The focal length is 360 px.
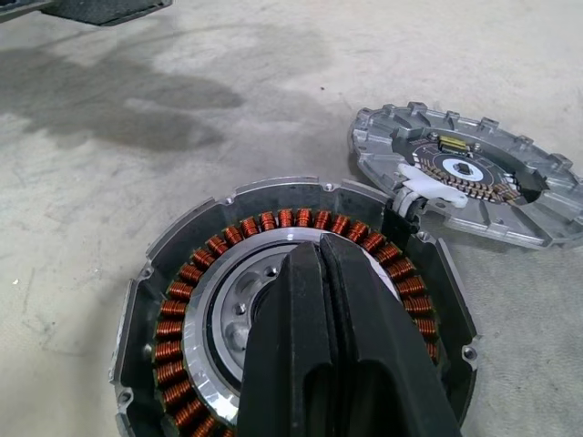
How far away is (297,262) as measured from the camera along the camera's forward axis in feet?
0.272

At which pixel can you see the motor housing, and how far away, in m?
(183,299), 0.108 m

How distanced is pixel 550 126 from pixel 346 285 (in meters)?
0.169

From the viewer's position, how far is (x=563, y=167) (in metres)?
0.145

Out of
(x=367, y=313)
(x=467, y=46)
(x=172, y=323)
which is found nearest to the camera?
(x=367, y=313)

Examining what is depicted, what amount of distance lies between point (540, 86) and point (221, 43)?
0.192 meters

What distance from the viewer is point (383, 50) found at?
22.4cm

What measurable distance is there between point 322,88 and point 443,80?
6.9 centimetres

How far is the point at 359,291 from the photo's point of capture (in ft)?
0.221

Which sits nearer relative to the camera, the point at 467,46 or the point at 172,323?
the point at 172,323

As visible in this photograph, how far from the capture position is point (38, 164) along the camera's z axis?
0.168 metres

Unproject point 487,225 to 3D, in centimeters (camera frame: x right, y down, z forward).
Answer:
(6.1, 0.2, 10.9)

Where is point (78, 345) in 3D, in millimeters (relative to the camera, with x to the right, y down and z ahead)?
(-66, 40, 112)

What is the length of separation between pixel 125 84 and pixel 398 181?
0.569 ft

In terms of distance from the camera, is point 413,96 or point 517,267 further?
point 413,96

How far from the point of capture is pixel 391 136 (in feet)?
0.500

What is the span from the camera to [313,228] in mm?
116

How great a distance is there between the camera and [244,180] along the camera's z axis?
0.156 metres

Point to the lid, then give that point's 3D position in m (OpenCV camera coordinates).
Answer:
(474, 183), at (0.071, -0.014, 0.135)
